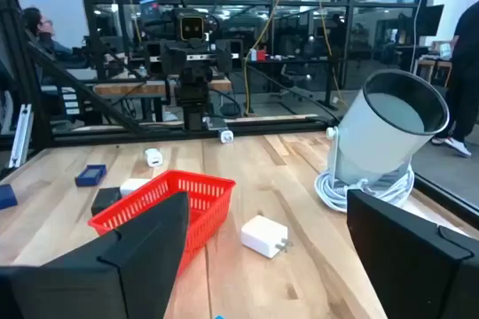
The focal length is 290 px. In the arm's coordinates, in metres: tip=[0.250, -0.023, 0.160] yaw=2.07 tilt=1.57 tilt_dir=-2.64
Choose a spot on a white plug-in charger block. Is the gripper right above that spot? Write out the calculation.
White plug-in charger block: at (263, 233)
Going straight down, the gripper lands: below the image
Error right in the image ≈ 0.001 m
Error up in the image ≈ 0.191 m
Image right, in the arm's axes = (cos(yaw), sin(yaw)) = (cos(2.07), sin(2.07)) = (-0.479, 0.878)
Image up, in the arm's axes = (-sin(yaw), cos(yaw)) = (-0.878, -0.479)
Move = error right · image right + error up · image up = 0.001 · (-0.479, 0.878) + 0.191 · (-0.878, -0.479) = (-0.168, -0.091) m
Target = tip + move = (0.250, -0.023) + (-0.168, -0.091) = (0.082, -0.114) m
Distance to move = √((-0.168)² + (-0.091)²) = 0.191 m
Lined up (within 0.02 m)? 0.191 ≥ 0.02, so no
